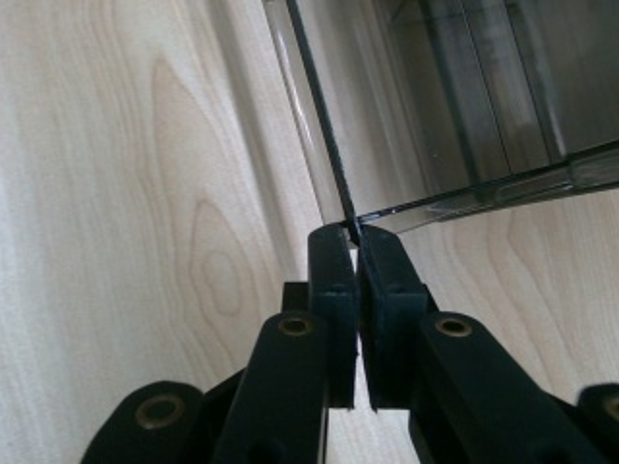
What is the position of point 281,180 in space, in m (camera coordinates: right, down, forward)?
(-0.011, -0.020, 0.165)

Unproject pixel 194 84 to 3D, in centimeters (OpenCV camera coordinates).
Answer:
(-4.4, -5.7, 16.2)

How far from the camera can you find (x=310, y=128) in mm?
168

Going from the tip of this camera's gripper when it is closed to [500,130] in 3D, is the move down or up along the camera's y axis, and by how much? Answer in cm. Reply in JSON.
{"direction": "up", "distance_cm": 3.6}

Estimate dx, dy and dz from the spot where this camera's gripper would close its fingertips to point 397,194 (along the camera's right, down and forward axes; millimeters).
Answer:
(26, -22, 59)

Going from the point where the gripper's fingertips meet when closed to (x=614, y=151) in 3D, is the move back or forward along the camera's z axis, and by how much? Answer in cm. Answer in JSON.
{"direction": "back", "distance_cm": 2.6}

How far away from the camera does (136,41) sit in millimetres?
160

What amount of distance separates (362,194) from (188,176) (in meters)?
0.07

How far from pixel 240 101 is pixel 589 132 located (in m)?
0.12

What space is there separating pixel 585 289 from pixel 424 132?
0.324ft

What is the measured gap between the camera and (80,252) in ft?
0.50

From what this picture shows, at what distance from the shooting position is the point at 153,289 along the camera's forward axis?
0.16 metres

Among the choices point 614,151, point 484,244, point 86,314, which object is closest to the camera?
point 614,151

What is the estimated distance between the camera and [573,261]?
18.1 centimetres

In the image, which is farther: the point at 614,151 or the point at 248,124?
the point at 248,124

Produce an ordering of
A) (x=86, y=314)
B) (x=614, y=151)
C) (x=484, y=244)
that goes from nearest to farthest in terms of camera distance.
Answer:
(x=614, y=151) < (x=86, y=314) < (x=484, y=244)

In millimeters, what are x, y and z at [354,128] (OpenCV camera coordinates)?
(19, -42, 170)

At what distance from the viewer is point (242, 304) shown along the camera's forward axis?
0.525 ft

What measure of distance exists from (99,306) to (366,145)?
11.8 centimetres

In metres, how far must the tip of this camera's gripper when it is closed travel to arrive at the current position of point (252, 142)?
0.07

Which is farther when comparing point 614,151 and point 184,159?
point 184,159

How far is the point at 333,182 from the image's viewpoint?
16.8 centimetres

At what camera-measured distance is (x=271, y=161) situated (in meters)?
0.17

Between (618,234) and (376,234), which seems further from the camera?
(618,234)

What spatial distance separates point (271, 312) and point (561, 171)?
10.7 cm

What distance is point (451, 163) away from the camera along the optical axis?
17.1 cm

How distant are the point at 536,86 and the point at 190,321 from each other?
134 mm
